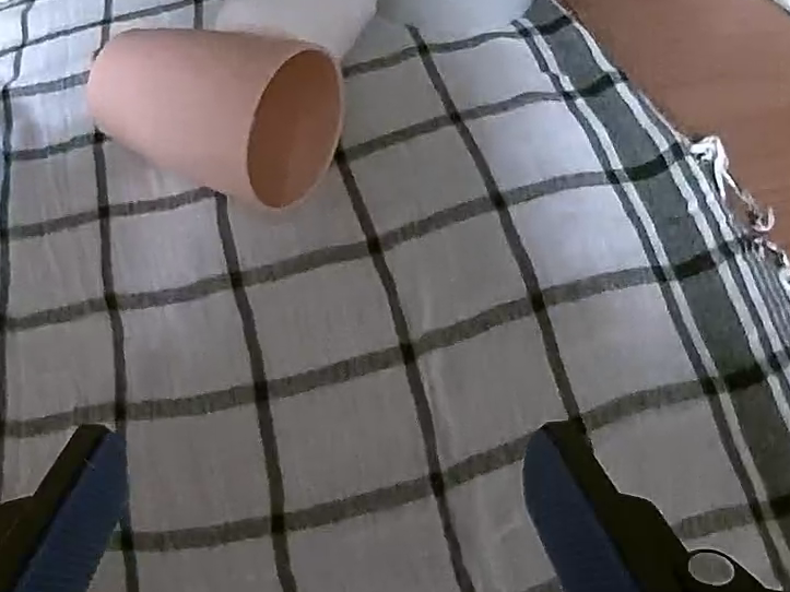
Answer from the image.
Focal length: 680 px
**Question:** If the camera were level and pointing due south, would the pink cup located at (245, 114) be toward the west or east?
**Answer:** east

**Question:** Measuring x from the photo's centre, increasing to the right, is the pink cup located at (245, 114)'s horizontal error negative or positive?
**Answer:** negative

